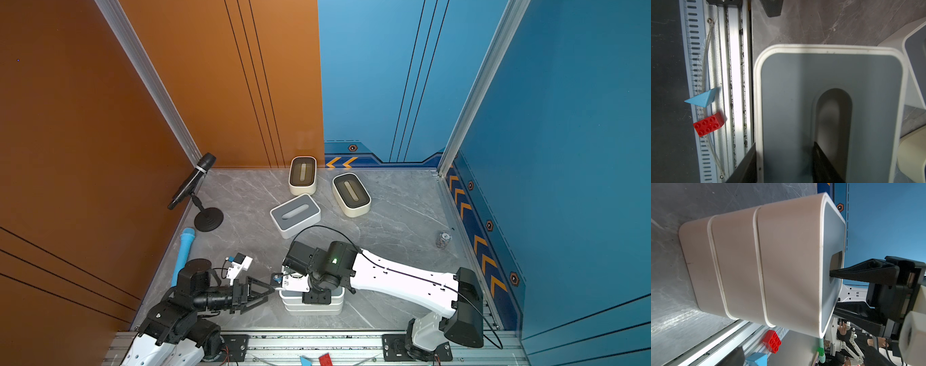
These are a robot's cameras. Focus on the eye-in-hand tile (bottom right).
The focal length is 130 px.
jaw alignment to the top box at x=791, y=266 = Left by 1.3cm and up by 5.1cm
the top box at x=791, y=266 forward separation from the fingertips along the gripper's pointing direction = 4.2cm
